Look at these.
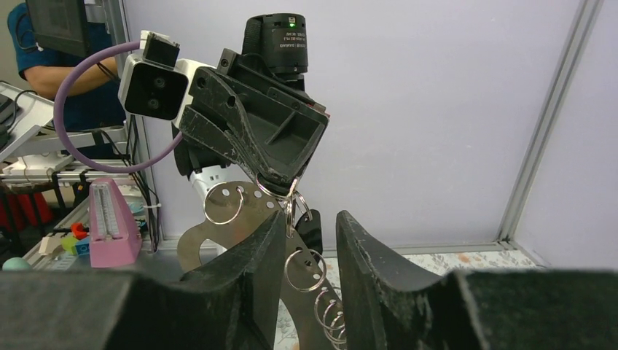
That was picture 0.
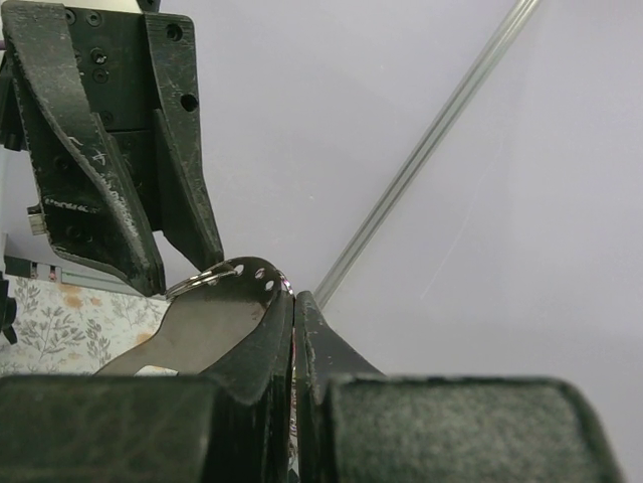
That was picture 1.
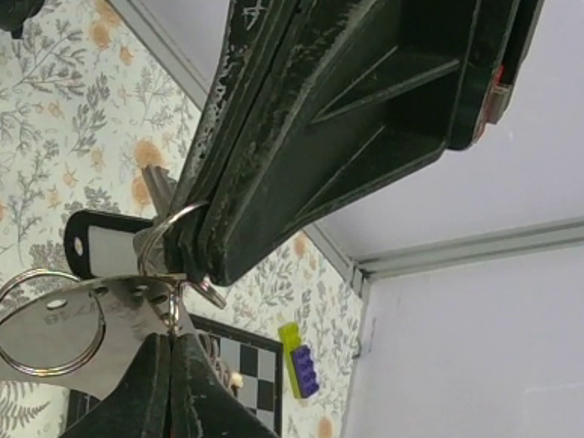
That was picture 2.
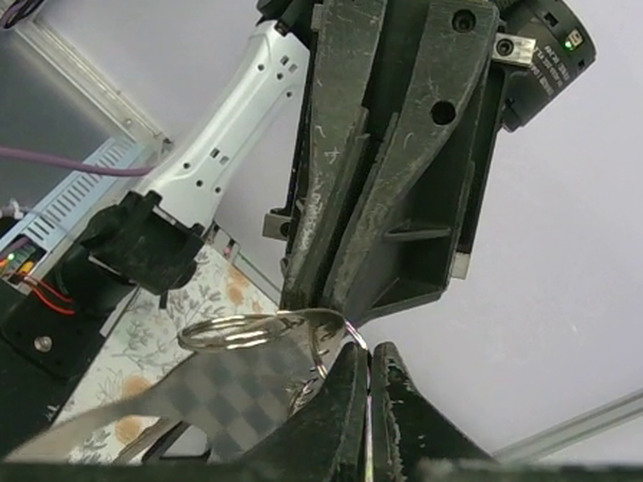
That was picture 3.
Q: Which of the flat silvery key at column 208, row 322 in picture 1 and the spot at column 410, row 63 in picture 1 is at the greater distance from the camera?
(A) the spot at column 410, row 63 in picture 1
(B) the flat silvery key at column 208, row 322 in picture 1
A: A
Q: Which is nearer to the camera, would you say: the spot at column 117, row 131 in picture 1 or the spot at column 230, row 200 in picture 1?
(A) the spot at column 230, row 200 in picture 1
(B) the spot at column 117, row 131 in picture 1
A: B
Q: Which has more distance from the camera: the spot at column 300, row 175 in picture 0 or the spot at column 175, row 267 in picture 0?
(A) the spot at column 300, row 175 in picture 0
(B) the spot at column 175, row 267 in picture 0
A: B
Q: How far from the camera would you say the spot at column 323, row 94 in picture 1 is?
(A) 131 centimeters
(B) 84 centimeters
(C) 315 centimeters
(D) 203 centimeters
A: B
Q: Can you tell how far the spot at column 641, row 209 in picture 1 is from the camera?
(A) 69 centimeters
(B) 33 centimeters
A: A
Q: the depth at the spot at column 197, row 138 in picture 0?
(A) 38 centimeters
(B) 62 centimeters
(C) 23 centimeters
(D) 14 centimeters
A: C
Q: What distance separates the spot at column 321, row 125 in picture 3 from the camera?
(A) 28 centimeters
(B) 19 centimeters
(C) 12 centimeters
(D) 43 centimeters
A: B
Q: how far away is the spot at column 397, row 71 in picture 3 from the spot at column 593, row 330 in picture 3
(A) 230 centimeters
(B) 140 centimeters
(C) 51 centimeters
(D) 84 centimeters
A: D
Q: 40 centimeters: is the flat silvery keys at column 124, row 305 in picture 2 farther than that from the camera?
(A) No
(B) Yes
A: A
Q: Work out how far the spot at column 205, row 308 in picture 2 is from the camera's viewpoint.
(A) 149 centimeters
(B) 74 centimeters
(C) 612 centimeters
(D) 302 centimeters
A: B
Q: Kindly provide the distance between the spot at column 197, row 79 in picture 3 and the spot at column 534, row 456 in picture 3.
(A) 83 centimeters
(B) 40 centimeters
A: A
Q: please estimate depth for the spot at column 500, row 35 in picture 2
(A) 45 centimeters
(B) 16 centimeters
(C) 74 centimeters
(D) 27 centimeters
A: B
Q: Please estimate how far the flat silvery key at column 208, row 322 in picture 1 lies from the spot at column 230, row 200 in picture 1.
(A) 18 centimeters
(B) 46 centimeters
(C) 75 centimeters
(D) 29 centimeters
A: C
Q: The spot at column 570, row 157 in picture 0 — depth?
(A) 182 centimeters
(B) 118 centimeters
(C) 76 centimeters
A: C
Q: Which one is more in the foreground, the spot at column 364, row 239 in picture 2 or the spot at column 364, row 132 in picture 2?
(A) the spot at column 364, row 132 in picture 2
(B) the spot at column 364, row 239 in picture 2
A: A
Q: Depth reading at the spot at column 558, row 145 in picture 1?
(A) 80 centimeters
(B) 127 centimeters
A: A
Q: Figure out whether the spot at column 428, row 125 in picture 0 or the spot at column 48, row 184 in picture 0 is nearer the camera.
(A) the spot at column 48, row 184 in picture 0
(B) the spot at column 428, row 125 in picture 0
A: B
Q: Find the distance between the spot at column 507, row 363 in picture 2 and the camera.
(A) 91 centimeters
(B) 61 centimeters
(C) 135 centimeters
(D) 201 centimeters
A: A
